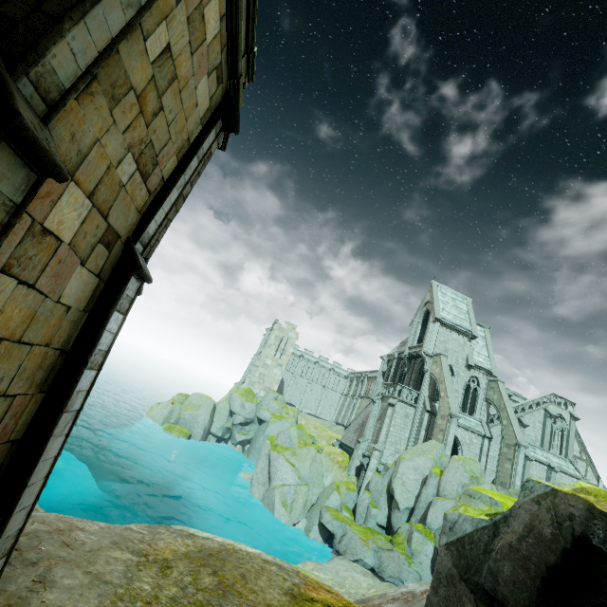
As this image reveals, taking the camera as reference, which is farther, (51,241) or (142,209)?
(142,209)

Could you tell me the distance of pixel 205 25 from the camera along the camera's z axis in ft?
18.7

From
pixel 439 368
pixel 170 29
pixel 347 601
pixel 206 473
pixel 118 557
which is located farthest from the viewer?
pixel 206 473

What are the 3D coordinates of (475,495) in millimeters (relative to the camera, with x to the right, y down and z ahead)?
(4639, 5176, 8180)

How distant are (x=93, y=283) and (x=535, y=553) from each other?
9.56 meters

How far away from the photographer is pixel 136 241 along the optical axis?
6.35m

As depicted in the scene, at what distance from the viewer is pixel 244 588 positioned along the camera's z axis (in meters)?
7.74

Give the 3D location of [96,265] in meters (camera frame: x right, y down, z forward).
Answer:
(-3.74, -0.69, 5.48)

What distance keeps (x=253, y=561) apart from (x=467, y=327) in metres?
32.1

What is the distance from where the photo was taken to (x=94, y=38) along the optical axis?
3520 millimetres

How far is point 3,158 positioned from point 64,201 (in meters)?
1.50

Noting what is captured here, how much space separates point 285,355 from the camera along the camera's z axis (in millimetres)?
52594

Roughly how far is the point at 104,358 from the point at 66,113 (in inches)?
175

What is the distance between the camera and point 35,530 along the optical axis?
7016mm

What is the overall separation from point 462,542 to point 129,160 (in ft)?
35.7

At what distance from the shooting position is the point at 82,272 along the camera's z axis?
16.9 ft

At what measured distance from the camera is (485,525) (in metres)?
6.96

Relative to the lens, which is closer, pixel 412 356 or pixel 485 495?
pixel 485 495

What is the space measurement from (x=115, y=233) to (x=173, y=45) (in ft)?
11.0

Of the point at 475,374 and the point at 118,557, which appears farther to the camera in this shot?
the point at 475,374

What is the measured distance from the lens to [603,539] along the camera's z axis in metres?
5.00

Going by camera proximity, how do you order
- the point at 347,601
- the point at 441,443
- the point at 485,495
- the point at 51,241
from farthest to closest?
the point at 441,443
the point at 347,601
the point at 485,495
the point at 51,241

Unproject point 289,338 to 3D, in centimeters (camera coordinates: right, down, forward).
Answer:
(-242, 610, 5350)
